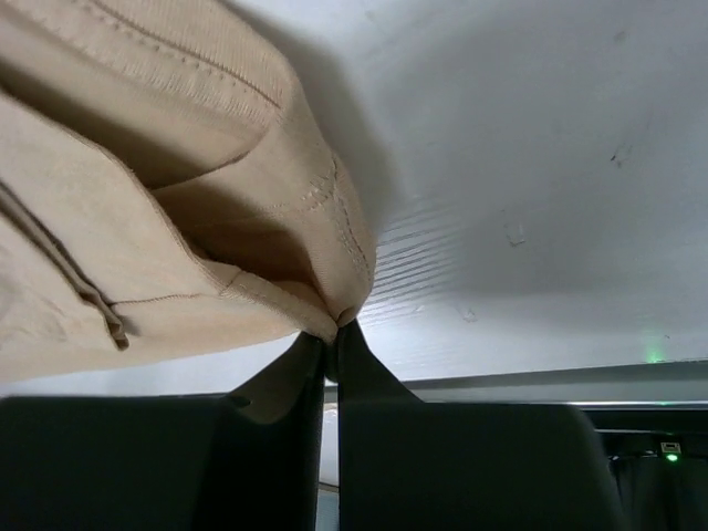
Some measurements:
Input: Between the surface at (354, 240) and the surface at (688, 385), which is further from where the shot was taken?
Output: the surface at (688, 385)
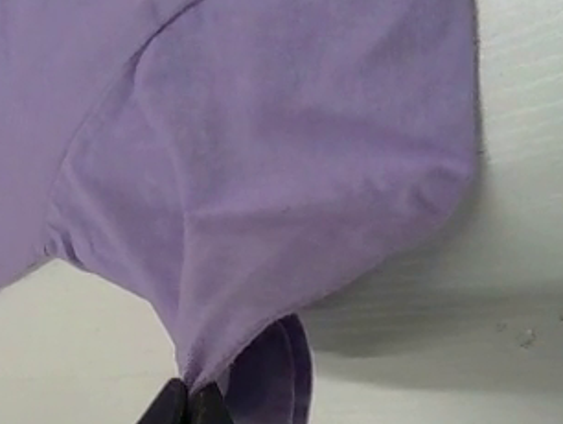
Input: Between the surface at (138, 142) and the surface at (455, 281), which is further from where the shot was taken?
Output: the surface at (138, 142)
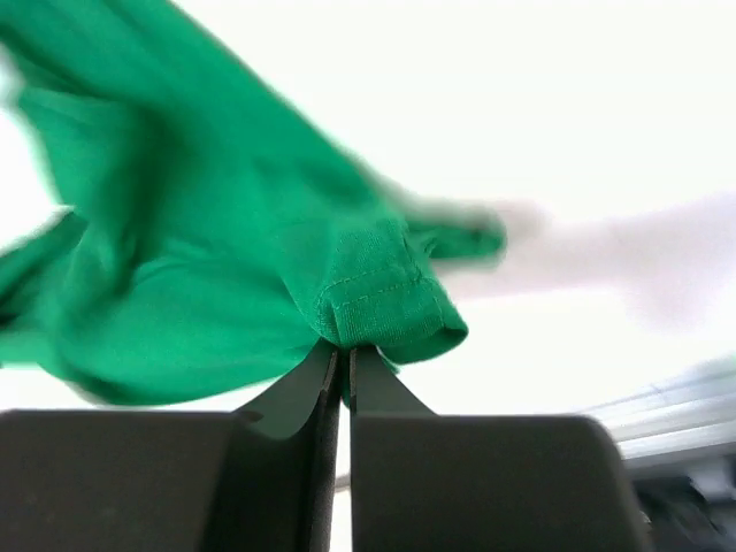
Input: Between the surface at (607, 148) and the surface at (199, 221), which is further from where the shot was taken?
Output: the surface at (199, 221)
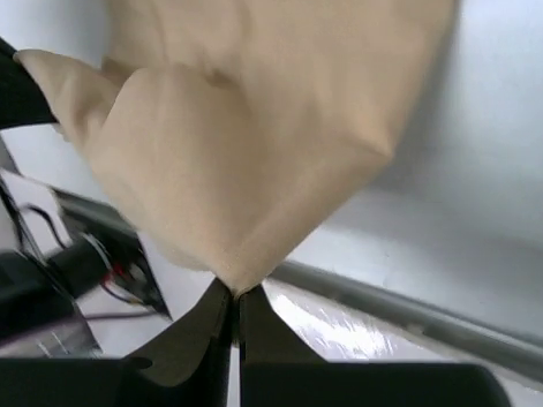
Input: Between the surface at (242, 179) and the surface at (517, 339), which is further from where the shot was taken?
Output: the surface at (517, 339)
